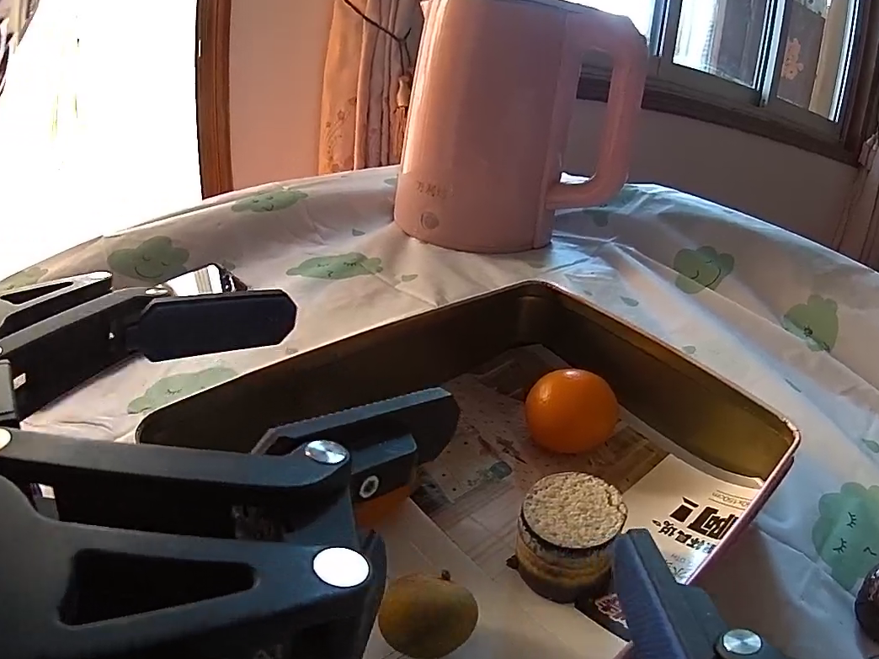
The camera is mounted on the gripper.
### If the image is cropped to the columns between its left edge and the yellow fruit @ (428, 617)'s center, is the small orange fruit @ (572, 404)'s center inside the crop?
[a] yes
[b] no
b

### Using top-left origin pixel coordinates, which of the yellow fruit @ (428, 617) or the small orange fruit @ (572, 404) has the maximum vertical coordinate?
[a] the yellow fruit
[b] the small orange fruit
a

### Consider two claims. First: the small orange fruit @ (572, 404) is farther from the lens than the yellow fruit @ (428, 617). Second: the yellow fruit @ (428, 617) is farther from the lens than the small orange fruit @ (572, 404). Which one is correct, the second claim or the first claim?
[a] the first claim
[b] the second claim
a

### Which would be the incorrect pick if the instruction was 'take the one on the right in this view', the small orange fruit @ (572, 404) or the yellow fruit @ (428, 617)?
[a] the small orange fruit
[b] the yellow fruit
b

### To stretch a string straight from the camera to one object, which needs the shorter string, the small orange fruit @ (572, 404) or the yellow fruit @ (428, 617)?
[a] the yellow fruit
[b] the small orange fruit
a

